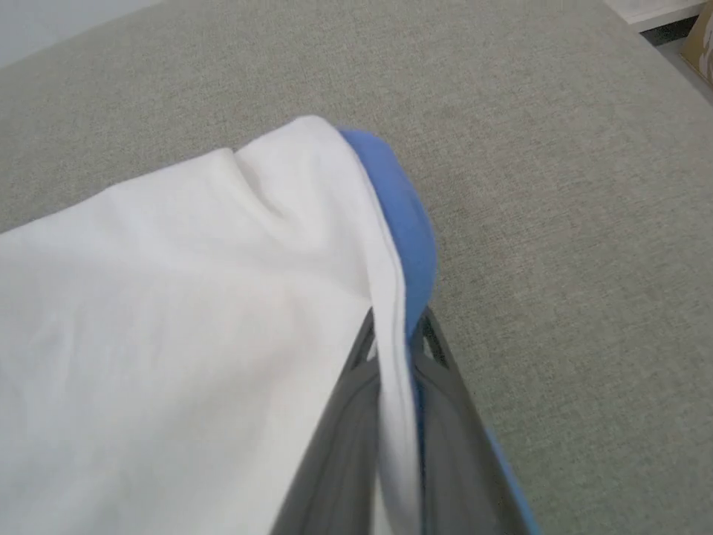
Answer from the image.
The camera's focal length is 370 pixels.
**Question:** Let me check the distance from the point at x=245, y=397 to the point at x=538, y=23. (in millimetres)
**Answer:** 245 millimetres or so.

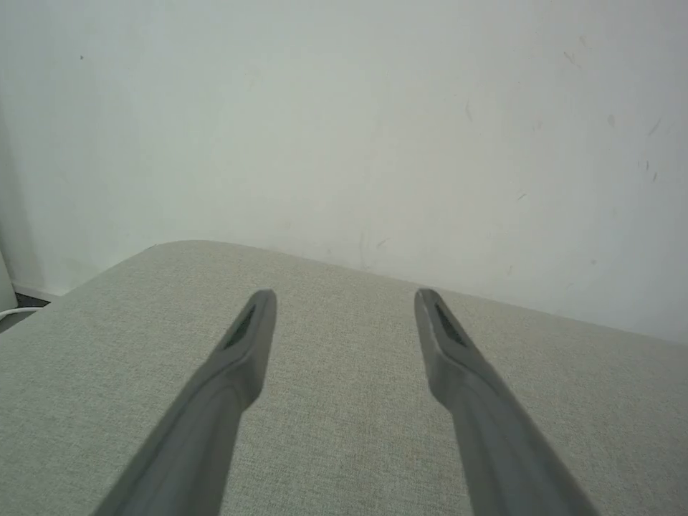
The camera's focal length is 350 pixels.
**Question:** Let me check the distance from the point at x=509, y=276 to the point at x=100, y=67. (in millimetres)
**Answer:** 710 millimetres or so.

